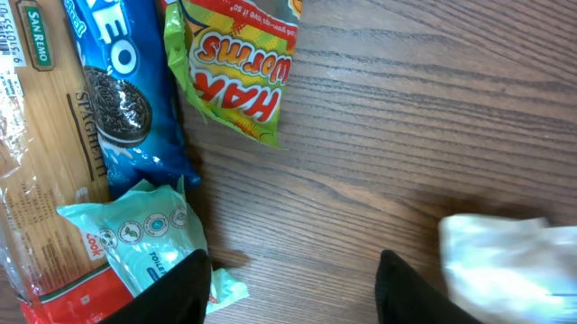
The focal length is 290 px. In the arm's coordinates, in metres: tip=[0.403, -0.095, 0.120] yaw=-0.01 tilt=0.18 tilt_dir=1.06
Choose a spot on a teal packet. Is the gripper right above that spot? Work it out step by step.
Teal packet: pixel (147, 226)
Going straight down, the gripper lands at: (273, 157)
Error right in the picture ≈ -0.077 m
Error up in the picture ≈ -0.029 m
Picture right, in the arm's axes = (cos(yaw), sin(yaw)) = (cos(-0.01), sin(-0.01)) = (1.000, -0.010)
Picture up, in the arm's axes = (-sin(yaw), cos(yaw)) = (0.010, 1.000)
Move = error right · picture right + error up · picture up = -0.077 · (1.000, -0.010) + (-0.029) · (0.010, 1.000) = (-0.077, -0.028) m
Goal = tip + move = (0.403, -0.095) + (-0.077, -0.028) = (0.326, -0.123) m
Length of the move = √((-0.077)² + (-0.028)²) = 0.082 m
Lined up (within 0.02 m)? 0.082 ≥ 0.02, so no
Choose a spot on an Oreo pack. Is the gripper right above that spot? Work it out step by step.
Oreo pack: pixel (114, 25)
Going straight down, the gripper lands at: (273, 157)
Error right in the picture ≈ -0.083 m
Error up in the picture ≈ 0.083 m
Picture right, in the arm's axes = (cos(yaw), sin(yaw)) = (cos(-0.01), sin(-0.01)) = (1.000, -0.010)
Picture up, in the arm's axes = (-sin(yaw), cos(yaw)) = (0.010, 1.000)
Move = error right · picture right + error up · picture up = -0.083 · (1.000, -0.010) + 0.083 · (0.010, 1.000) = (-0.082, 0.084) m
Goal = tip + move = (0.403, -0.095) + (-0.082, 0.084) = (0.321, -0.011) m
Length of the move = √((-0.082)² + 0.084²) = 0.117 m
Lined up (within 0.02 m)? 0.117 ≥ 0.02, so no
